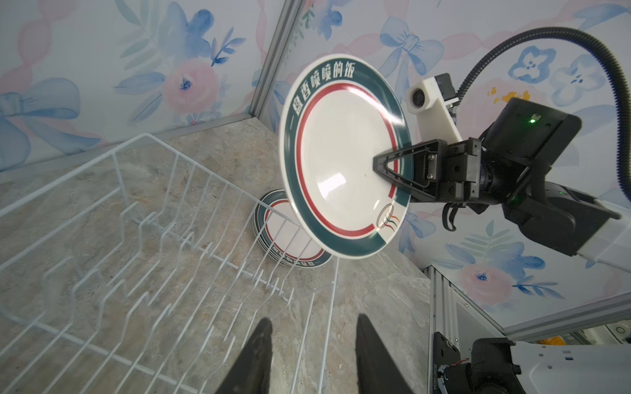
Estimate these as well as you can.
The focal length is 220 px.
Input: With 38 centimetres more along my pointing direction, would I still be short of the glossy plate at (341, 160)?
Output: no
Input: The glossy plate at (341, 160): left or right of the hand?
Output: right
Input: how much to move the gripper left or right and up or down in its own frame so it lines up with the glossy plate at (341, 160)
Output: right 3.4 centimetres and up 2.3 centimetres
